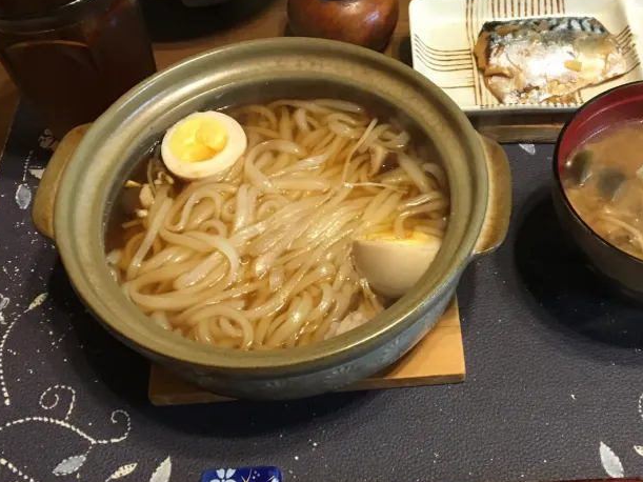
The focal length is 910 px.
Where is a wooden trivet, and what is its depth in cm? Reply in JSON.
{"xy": [404, 372], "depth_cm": 43.4}
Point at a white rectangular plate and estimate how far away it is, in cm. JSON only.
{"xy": [623, 11], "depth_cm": 58.1}
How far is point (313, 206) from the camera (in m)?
0.471
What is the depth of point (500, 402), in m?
0.436
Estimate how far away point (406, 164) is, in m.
0.468
